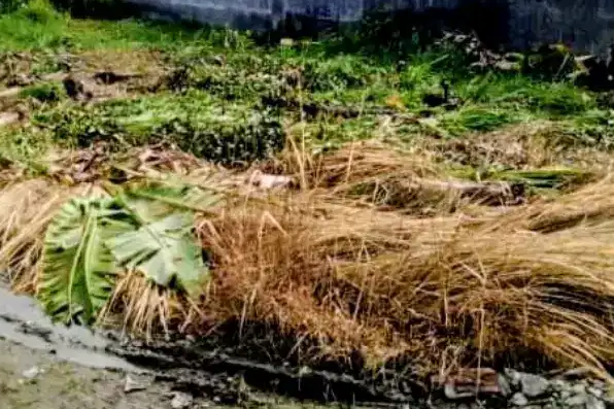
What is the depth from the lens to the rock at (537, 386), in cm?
305.7
